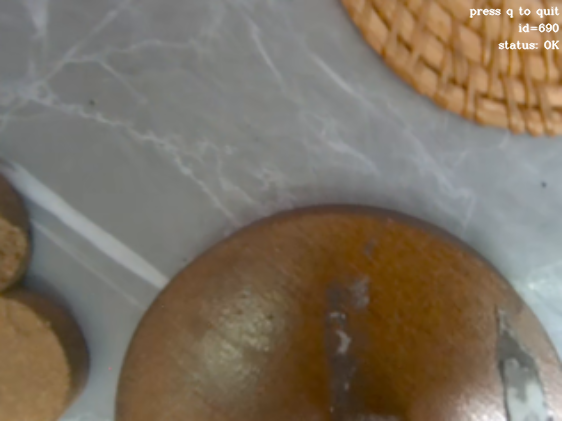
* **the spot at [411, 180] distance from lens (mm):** 94
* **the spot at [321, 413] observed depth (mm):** 97
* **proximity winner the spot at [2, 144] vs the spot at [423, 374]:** spot at [423, 374]
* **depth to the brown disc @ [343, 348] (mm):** 93
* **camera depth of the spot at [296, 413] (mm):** 99
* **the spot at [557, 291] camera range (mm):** 90
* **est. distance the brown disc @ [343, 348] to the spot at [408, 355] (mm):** 15
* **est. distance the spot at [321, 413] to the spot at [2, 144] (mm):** 96
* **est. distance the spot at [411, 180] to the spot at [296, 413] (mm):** 57
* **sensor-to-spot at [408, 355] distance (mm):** 90
